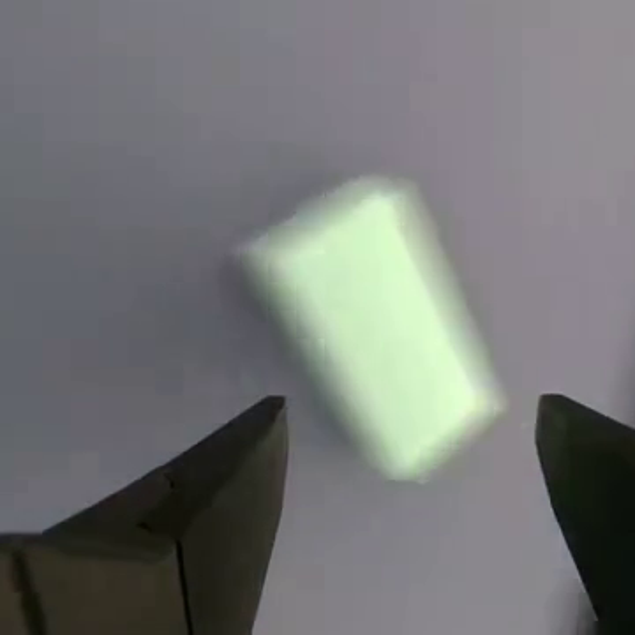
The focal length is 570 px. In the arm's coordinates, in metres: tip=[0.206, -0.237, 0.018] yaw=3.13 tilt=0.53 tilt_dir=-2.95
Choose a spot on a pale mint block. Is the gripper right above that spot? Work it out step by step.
Pale mint block: at (371, 327)
Spot straight below the gripper: (399, 410)
Error right in the picture ~ -0.007 m
Error up in the picture ~ 0.018 m
Picture right, in the arm's axes = (cos(yaw), sin(yaw)) = (cos(3.13), sin(3.13)) = (-1.000, 0.012)
Picture up, in the arm's axes = (-sin(yaw), cos(yaw)) = (-0.012, -1.000)
Move = error right * picture right + error up * picture up = -0.007 * (-1.000, 0.012) + 0.018 * (-0.012, -1.000) = (0.007, -0.018) m
Goal = tip + move = (0.206, -0.237) + (0.007, -0.018) = (0.213, -0.255) m
Distance to move = sqrt(0.007**2 + (-0.018)**2) = 0.019 m
Lined up (within 0.02 m)? 0.019 < 0.02, so yes
